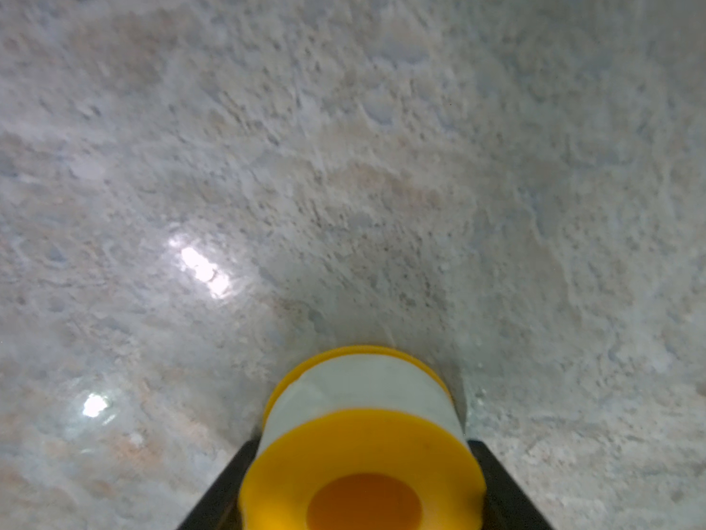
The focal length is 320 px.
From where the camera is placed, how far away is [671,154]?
0.072 m

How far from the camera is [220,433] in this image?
0.098 meters

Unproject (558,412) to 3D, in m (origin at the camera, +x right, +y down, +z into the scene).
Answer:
(0.064, 0.043, 0.096)

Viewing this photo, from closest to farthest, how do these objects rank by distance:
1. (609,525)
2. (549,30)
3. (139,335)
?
(549,30) < (139,335) < (609,525)

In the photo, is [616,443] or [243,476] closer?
[243,476]

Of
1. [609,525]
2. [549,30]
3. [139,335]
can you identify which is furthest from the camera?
[609,525]

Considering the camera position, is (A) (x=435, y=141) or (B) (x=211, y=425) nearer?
(A) (x=435, y=141)

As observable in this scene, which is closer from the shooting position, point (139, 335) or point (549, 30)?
point (549, 30)

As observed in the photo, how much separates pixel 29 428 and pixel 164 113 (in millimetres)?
97

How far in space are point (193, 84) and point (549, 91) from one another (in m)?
0.075

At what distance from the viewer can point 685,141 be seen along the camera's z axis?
0.234ft

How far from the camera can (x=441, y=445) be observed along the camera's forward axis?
6.2cm

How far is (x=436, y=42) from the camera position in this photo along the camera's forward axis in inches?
2.57

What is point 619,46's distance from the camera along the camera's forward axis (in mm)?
65

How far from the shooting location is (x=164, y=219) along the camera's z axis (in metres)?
0.077

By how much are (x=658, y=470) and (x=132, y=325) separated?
0.173 meters

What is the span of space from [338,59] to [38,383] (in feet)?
0.369

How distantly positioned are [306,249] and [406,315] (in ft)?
0.102

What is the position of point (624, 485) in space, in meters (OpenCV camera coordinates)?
(0.096, 0.073, 0.108)

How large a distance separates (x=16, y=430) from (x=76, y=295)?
50 mm

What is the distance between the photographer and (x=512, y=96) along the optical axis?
6.8cm

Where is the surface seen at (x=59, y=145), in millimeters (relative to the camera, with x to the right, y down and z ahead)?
(-64, -24, 72)

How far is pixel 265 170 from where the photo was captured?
0.073 m
